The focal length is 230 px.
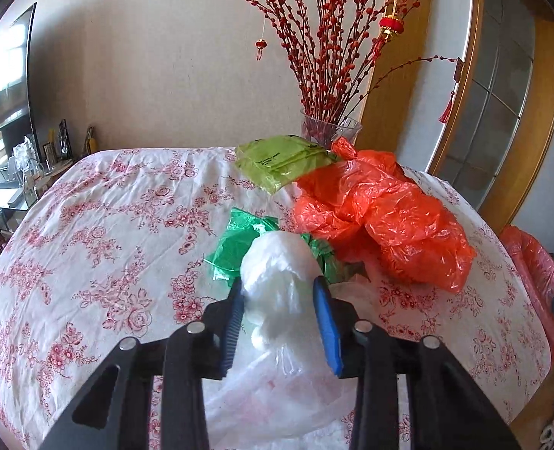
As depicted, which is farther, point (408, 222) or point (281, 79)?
point (281, 79)

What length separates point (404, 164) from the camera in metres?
0.783

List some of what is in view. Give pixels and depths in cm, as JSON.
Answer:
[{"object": "yellow-green bag", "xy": [281, 159], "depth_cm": 19.1}, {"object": "orange bag", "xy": [383, 222], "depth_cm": 13.9}, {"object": "crumpled white plastic bag", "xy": [277, 278], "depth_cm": 10.8}, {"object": "flowered tablecloth", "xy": [104, 222], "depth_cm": 17.8}, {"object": "green bag", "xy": [243, 237], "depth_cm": 16.4}]

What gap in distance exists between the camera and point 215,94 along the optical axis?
0.624 meters

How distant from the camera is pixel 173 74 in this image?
566 mm

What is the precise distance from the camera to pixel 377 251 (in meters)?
0.198

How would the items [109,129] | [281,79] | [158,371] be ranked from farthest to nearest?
[109,129]
[281,79]
[158,371]

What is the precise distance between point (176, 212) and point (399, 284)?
209 millimetres

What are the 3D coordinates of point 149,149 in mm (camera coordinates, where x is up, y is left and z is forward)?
(109, 184, 288)

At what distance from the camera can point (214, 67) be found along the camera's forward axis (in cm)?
56.5

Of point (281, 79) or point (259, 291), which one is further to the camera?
point (281, 79)

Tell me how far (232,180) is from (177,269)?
0.409ft

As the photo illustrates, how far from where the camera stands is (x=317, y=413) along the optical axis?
0.309 feet

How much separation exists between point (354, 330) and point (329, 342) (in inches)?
0.41

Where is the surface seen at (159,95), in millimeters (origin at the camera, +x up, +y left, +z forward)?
(424, 384, 605)

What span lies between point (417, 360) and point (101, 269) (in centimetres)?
20.3

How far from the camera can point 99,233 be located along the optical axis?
0.167 meters

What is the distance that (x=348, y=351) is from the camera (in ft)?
0.227
